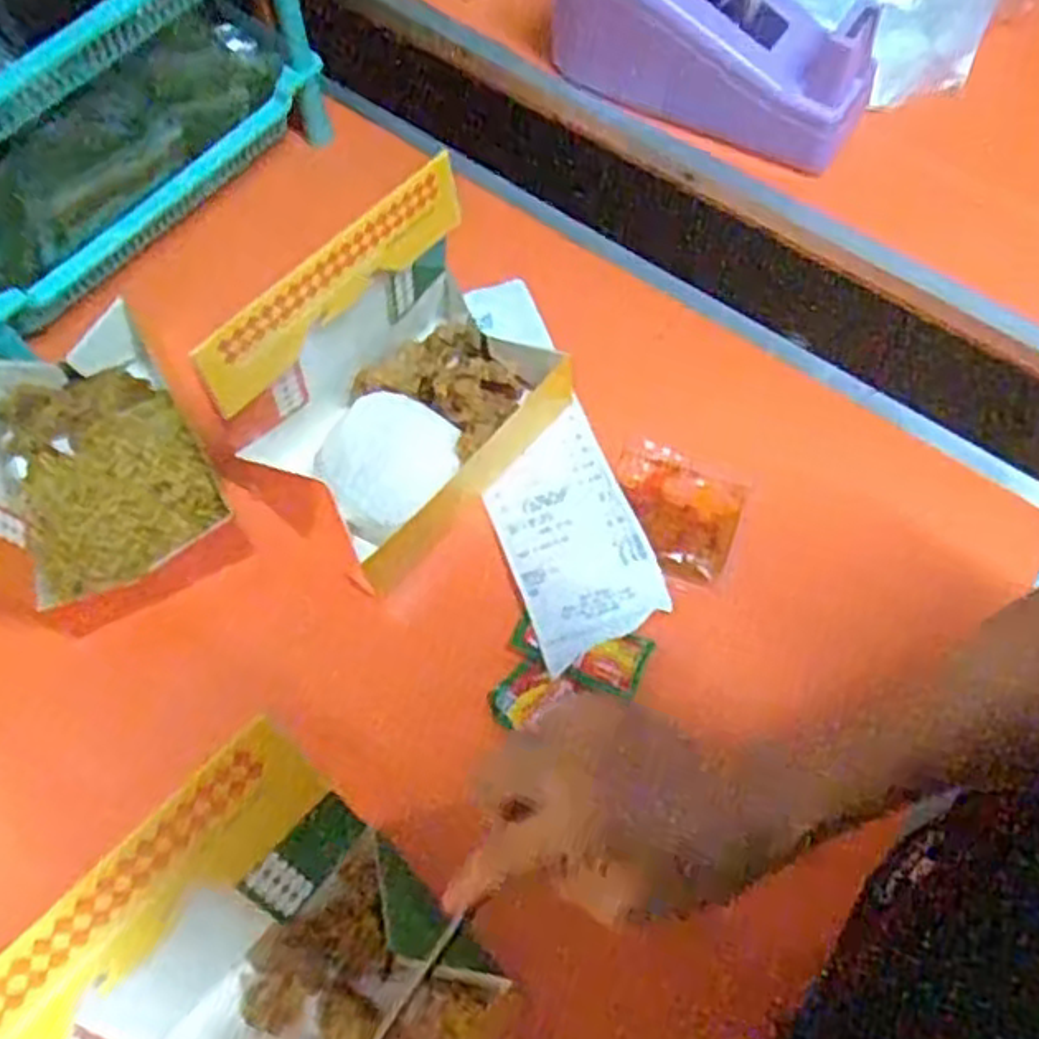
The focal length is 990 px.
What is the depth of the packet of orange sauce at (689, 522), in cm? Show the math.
Edge pixels: (616, 472), (738, 533)
True span ≈ 8.2 cm
Span in the image = √((738 − 616)² + (533 − 472)²) = 136 px
Depth = focal length × true span ÷ span in the image = 990 × 8.2 ÷ 136 = 59.7 cm
